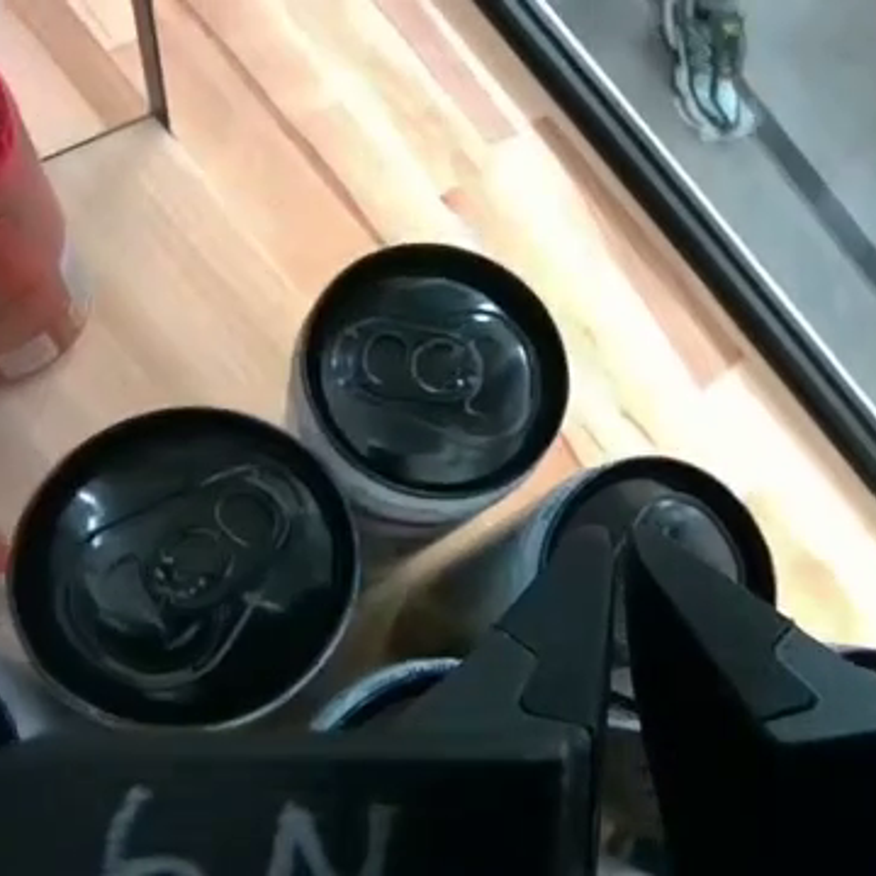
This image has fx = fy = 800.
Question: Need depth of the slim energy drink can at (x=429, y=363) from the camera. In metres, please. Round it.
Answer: 0.16

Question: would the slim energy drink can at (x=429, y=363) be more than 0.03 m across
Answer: yes

